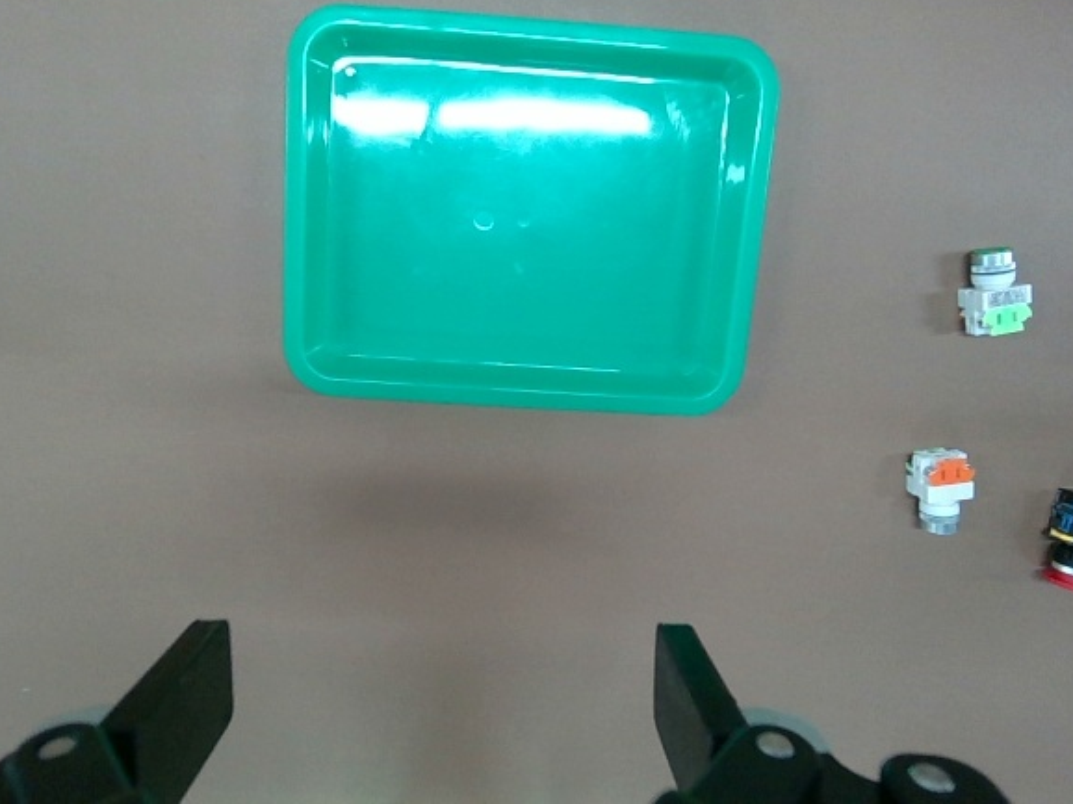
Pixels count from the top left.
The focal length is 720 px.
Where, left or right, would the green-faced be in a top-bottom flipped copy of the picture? right
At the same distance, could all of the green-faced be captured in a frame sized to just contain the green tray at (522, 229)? yes
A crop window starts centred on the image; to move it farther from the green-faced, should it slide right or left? left
